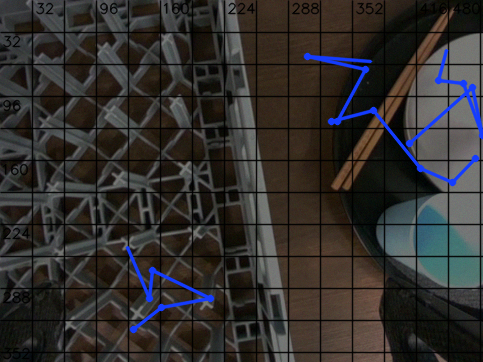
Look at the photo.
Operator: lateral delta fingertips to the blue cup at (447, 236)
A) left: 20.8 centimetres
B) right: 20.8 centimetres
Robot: B)
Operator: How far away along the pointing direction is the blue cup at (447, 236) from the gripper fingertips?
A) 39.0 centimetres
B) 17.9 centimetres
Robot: B)
